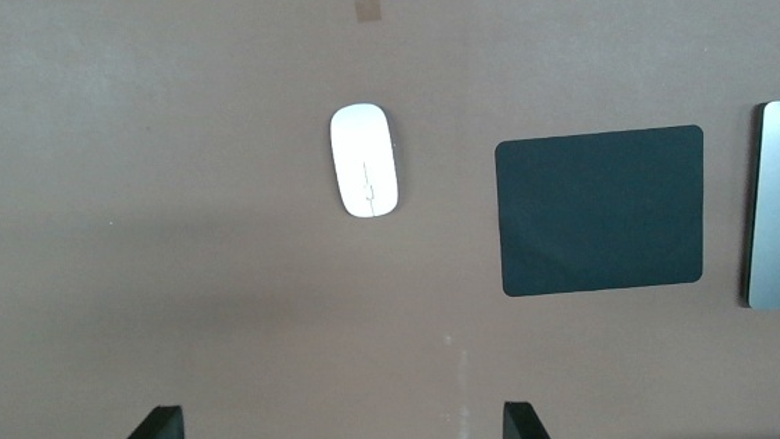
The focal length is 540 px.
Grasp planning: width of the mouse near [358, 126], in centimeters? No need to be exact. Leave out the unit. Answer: 6
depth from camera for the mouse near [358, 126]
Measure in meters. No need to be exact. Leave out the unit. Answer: 0.53
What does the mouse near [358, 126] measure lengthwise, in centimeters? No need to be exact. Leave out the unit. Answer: 11
